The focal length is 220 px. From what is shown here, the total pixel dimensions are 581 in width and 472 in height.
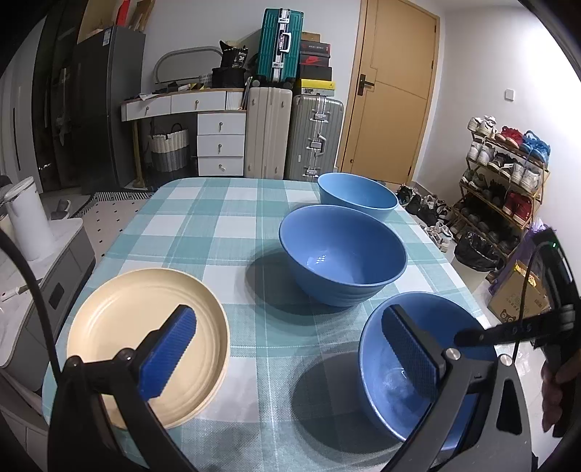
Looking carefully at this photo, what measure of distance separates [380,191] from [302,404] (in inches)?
17.00

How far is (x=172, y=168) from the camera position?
1441mm

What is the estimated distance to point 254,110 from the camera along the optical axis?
50.27 inches

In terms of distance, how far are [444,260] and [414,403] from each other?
35.2 centimetres

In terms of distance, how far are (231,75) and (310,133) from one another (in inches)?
27.15

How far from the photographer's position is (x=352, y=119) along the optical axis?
180.8 cm

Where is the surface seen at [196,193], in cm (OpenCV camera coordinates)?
(-22.6, -11.9, 51.2)

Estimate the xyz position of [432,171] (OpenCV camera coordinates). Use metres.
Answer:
(1.532, -0.740, 1.927)

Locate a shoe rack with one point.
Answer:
(505, 174)

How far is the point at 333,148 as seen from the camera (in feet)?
4.857

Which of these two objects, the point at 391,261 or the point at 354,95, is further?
the point at 354,95

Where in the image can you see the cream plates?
(145, 327)

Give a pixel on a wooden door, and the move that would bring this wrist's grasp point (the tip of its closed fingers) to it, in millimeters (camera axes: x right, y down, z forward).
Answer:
[392, 91], offset (1011, -1491, 1494)

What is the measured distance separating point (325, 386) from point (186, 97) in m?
1.630

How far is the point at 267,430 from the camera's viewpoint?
0.153 meters

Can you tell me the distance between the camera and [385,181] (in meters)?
2.230

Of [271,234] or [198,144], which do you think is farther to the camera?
[198,144]

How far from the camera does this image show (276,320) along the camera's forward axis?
0.860 ft

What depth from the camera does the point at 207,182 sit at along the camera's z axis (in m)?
0.570

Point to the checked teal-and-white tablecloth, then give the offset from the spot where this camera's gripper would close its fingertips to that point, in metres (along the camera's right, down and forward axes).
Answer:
[182, 218], offset (-0.216, -0.082, 0.286)

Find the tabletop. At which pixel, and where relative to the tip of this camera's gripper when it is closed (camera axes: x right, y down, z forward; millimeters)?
[218, 225], offset (-133, -65, 280)

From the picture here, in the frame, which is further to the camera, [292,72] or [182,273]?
[292,72]
